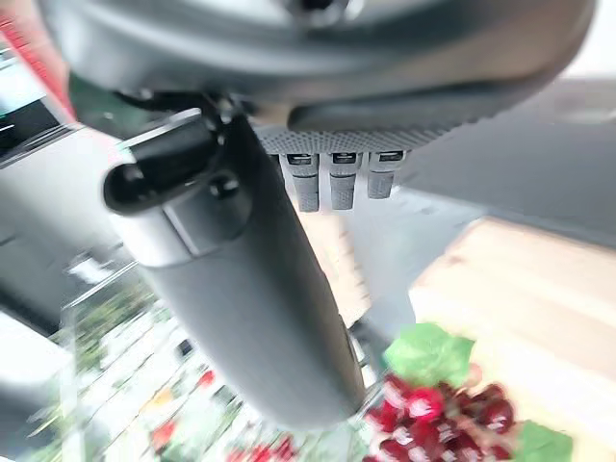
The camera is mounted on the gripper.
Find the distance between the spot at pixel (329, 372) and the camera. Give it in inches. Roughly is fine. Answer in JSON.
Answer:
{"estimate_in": 3}
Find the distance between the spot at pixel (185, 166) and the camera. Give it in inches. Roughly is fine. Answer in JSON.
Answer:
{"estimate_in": 2}
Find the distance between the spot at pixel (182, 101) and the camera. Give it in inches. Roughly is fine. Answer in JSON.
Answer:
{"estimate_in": 2}
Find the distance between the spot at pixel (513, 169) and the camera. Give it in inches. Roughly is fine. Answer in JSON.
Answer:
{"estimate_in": 16}
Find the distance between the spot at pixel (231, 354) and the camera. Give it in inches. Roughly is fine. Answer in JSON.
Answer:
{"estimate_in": 3}
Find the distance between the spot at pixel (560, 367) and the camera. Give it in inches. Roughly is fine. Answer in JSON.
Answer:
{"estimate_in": 9}
